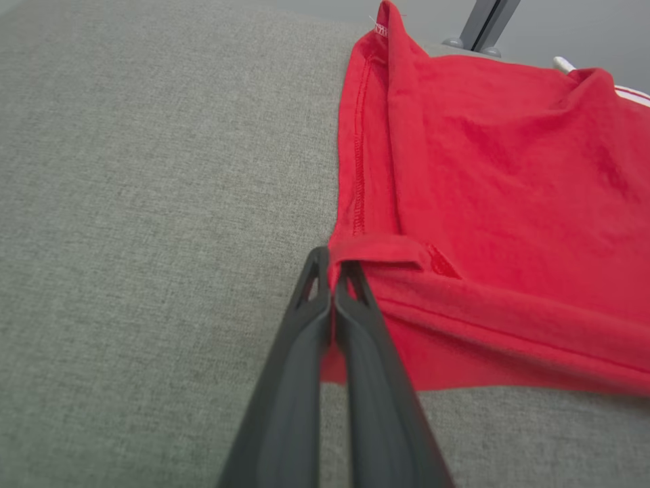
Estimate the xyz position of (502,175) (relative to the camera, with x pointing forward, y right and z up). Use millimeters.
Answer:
(210, 117, 45)

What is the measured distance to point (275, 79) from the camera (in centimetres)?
24.1

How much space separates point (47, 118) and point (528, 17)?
65.1 centimetres

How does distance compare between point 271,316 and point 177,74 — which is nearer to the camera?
point 271,316

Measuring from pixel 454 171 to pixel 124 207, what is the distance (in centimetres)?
19.3

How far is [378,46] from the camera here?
26.0 cm

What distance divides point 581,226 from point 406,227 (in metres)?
0.118

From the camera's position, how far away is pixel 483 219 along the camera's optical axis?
193mm

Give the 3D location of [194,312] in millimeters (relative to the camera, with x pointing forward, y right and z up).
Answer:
(152, -58, -31)

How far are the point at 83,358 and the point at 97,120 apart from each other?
14.5 centimetres

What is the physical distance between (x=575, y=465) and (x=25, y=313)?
0.251 m

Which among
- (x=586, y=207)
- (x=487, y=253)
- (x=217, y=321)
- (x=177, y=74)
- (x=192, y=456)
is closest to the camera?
(x=192, y=456)

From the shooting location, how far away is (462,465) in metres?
0.136

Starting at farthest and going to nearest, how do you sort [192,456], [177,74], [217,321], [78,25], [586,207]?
[78,25] → [177,74] → [586,207] → [217,321] → [192,456]

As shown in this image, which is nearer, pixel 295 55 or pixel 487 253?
pixel 487 253

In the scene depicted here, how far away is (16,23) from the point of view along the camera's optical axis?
0.873 ft

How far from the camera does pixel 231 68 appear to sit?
9.63 inches

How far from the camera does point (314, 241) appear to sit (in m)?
0.174

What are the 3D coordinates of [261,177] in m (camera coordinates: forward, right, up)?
(0.192, -0.036, 0.039)

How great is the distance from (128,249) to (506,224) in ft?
0.678

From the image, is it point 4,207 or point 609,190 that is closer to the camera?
point 4,207

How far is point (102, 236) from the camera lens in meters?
0.166

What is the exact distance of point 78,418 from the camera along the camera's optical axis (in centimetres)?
13.0
